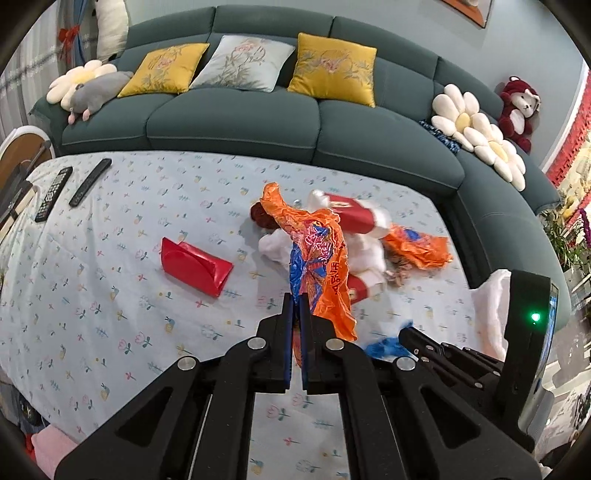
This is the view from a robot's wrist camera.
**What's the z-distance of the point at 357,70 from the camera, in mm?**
863 mm

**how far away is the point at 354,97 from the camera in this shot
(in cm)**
92.0 cm

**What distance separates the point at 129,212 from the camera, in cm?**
31.5 cm

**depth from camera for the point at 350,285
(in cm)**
23.2 cm

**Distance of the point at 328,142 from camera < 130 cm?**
Yes

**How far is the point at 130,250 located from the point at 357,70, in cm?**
117.0 cm

